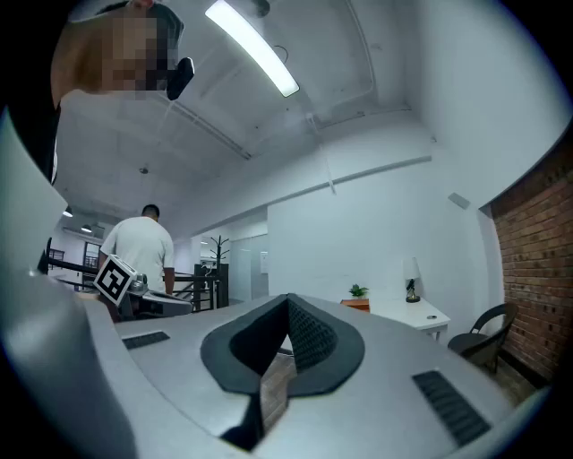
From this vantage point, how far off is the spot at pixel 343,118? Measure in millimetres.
1626mm
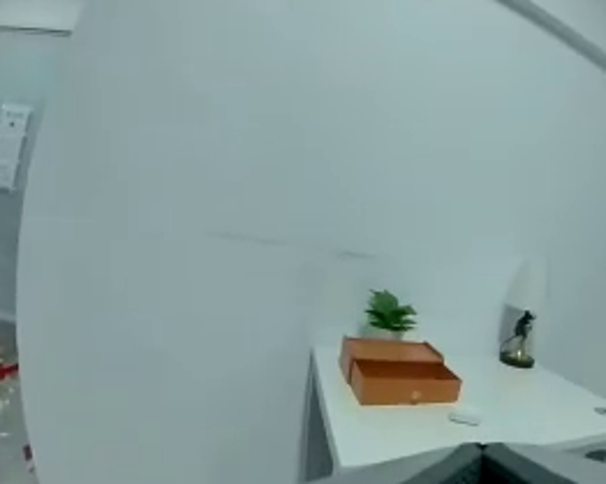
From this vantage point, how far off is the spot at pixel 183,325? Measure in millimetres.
1086mm
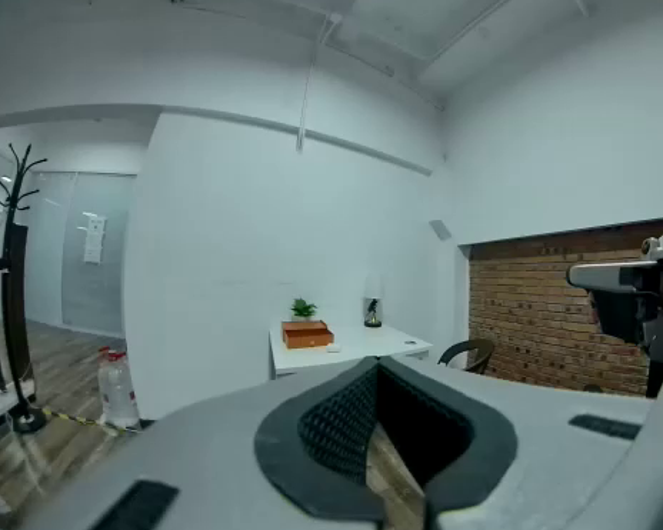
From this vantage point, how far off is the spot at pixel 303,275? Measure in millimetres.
1482mm
